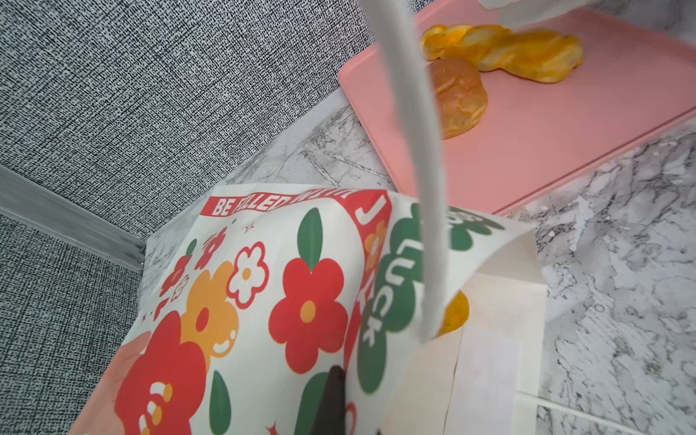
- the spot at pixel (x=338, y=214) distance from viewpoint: 0.139 metres
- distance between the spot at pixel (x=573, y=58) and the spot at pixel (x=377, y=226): 0.304 metres
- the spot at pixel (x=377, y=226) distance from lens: 0.118 metres
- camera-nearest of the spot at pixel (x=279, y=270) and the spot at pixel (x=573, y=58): the spot at pixel (x=279, y=270)
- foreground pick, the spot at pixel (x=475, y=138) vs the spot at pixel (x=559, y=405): the spot at pixel (x=559, y=405)
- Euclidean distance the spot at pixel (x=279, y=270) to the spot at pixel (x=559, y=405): 0.193 metres
